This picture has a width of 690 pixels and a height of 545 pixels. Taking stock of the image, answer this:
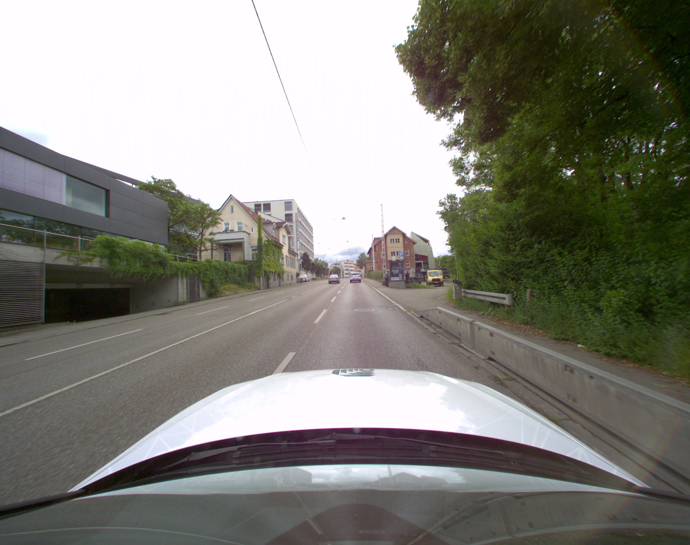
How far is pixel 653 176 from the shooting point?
5.28 m

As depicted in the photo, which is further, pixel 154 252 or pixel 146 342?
pixel 154 252

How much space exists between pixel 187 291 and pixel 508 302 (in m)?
21.6

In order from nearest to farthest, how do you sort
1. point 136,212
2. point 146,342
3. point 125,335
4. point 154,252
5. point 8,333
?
point 146,342 < point 125,335 < point 8,333 < point 154,252 < point 136,212

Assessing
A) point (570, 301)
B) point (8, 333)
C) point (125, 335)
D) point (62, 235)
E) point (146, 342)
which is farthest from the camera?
point (62, 235)

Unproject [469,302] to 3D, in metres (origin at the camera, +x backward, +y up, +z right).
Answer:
(-9.35, -1.13, 4.34)

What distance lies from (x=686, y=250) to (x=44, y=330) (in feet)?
67.2

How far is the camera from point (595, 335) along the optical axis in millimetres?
4418

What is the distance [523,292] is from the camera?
7.26 metres

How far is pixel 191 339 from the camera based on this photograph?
6365 mm

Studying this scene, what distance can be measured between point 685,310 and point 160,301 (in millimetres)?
24374

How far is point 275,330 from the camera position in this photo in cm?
712

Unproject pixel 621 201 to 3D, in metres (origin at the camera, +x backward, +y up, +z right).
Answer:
(-6.67, 1.77, 7.02)

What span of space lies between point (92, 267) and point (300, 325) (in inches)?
508

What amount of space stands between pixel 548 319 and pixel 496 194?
120 inches

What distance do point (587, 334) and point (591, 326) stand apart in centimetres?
19

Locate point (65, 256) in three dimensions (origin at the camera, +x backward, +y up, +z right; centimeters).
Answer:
(-1188, 64, -1308)

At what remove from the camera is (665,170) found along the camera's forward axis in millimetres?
4992

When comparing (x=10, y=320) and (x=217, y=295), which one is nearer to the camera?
(x=10, y=320)

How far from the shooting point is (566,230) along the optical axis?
7147 millimetres

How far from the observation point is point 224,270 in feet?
83.5

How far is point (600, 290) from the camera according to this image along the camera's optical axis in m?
4.93

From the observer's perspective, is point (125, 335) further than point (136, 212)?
No
